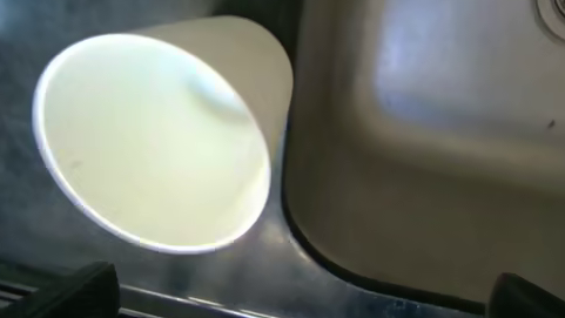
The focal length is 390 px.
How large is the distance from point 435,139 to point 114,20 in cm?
20.9

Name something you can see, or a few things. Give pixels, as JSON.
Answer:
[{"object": "cup", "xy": [156, 129]}, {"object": "metal sink basin", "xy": [485, 119]}]

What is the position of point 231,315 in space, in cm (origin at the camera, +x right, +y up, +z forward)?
(-3.9, -12.3, 30.6)

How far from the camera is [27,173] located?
0.911 ft

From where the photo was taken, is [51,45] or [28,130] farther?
[28,130]

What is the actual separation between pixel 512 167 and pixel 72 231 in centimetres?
32.3

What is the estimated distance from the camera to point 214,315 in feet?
1.02

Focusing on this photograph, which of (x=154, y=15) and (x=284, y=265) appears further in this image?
(x=284, y=265)

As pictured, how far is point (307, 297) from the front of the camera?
27.7 cm

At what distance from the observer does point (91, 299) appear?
0.09 m

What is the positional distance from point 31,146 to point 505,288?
28.4cm

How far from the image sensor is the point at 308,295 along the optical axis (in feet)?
0.90

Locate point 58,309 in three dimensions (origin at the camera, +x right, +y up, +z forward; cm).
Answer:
(-4.3, -2.9, 7.6)

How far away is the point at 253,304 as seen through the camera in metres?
0.29

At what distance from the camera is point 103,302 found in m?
0.09

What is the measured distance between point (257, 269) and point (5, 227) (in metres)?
0.20

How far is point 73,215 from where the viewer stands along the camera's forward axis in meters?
0.29
